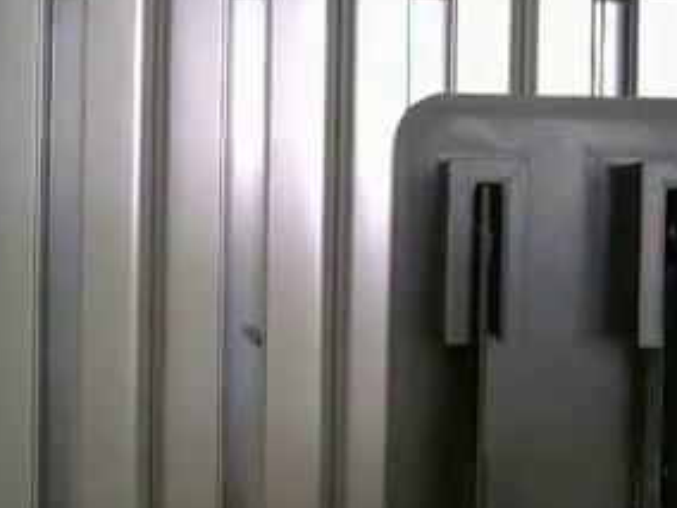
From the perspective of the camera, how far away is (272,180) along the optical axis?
0.21m

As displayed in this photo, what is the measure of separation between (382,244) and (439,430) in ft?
0.14

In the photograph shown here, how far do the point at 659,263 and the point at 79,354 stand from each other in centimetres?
12.4

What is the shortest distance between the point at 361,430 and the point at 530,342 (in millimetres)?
42

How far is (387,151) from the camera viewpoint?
0.670 ft

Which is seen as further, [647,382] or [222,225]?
[222,225]

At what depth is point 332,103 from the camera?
0.676 feet

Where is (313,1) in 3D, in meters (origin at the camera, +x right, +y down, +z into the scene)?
(-0.005, -0.055, 0.204)

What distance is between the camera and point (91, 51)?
0.21 meters

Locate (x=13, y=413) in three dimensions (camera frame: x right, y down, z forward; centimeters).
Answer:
(-7.2, 3.5, 21.1)

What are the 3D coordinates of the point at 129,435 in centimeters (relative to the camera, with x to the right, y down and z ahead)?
(-4.6, 4.0, 21.0)

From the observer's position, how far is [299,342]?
8.18 inches

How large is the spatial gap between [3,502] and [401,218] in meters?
0.11

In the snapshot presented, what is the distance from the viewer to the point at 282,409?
20.8 cm

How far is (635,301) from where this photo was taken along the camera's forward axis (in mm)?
194

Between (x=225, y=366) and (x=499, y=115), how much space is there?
8.1cm

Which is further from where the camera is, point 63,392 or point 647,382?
point 63,392

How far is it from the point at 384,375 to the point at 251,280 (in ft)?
0.12

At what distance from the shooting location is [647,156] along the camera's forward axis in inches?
7.67

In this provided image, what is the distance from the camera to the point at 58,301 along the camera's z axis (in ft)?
0.69
